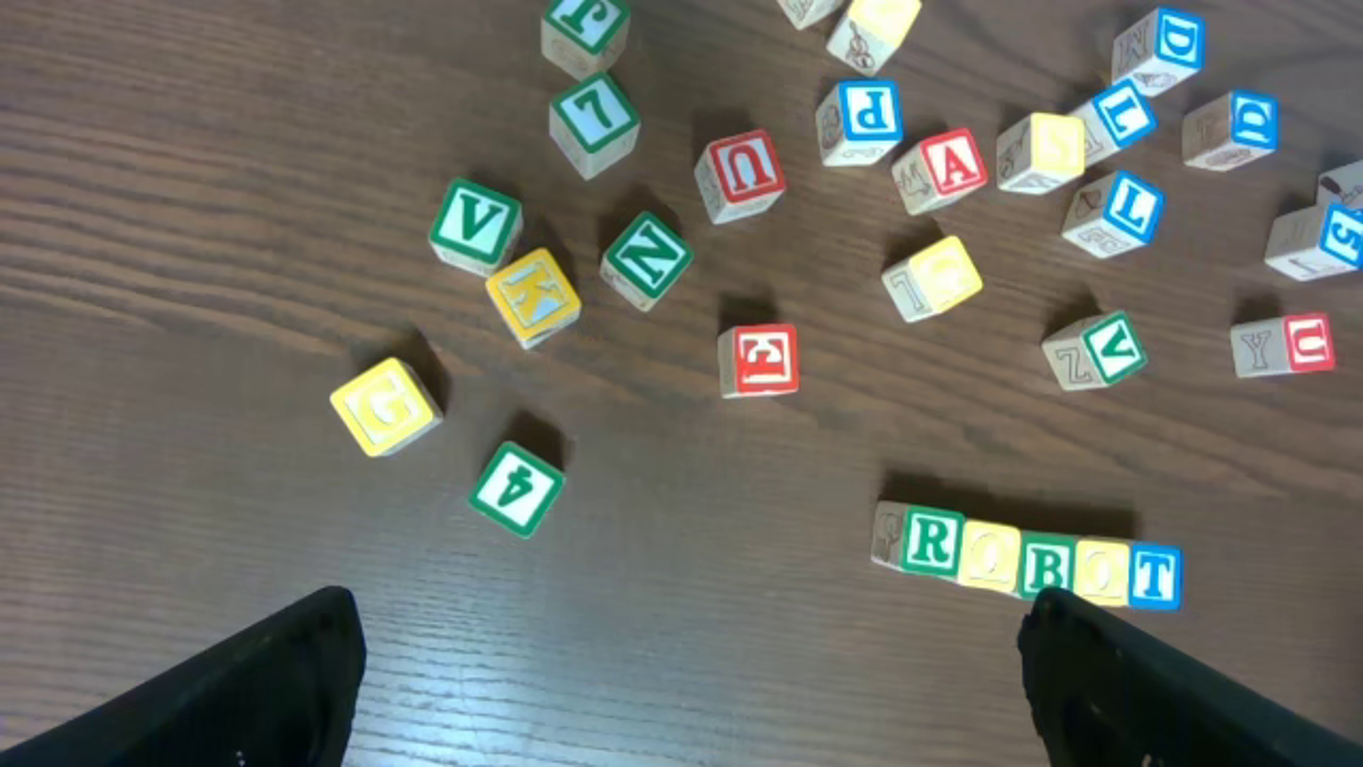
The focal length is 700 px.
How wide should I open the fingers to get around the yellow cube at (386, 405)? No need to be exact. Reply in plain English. Measured across, the yellow cube at (386, 405) comes to 3 centimetres.
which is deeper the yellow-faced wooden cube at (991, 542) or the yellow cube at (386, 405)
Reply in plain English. Comparing the yellow cube at (386, 405) and the yellow-faced wooden cube at (991, 542), the more distant object is the yellow-faced wooden cube.
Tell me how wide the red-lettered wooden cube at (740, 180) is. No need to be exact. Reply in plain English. The width across the red-lettered wooden cube at (740, 180) works out to 4 centimetres.
